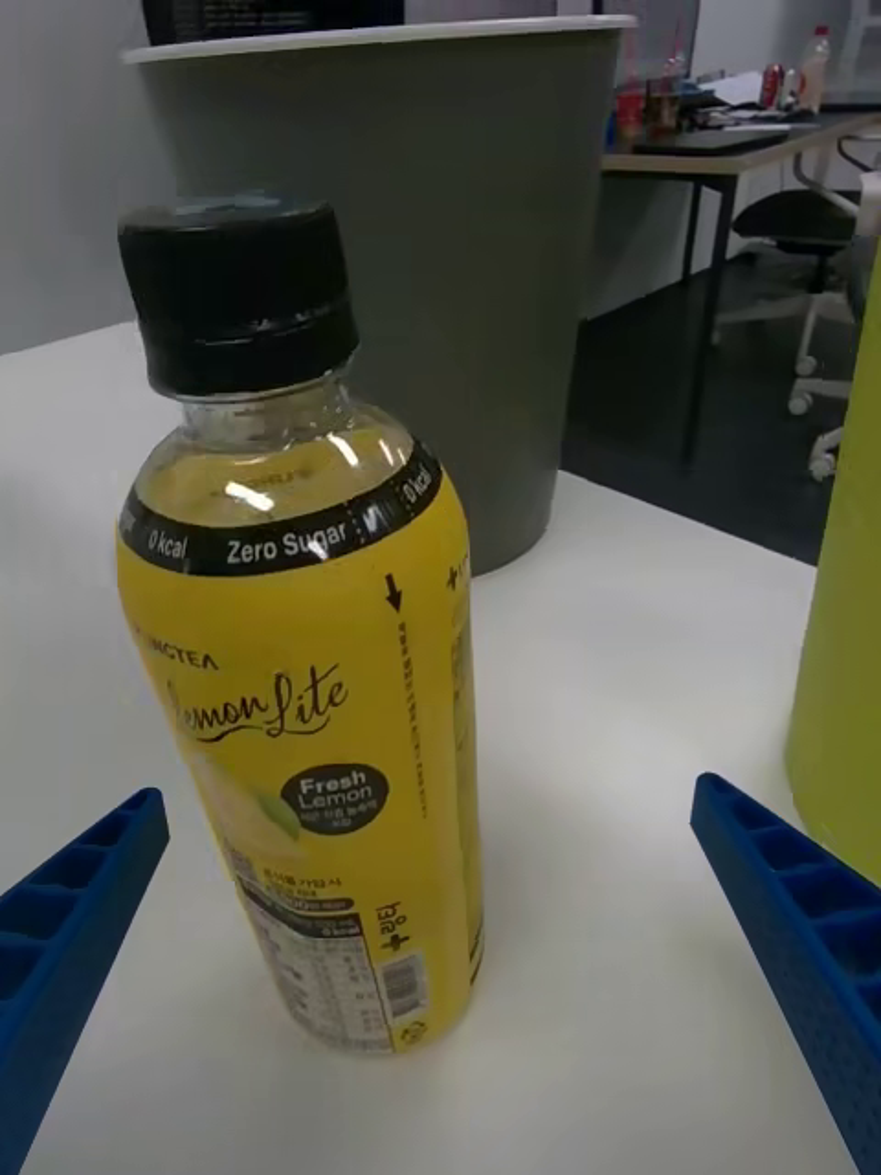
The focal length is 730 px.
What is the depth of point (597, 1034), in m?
0.200
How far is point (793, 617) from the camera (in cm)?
33.7
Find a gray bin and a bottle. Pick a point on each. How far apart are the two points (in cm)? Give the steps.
Gray bin: pixel (421, 276), depth ≈ 27.0 cm
Bottle: pixel (303, 735), depth ≈ 12.1 cm
Difference in the image plane ≈ 14.4 cm
Depth difference = 27.0 − 12.1 = 14.9 cm
Straight-line distance = √(difference in the image plane² + depth difference²) = √(14.4² + 14.9²) = 20.7 cm
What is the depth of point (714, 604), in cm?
34.8
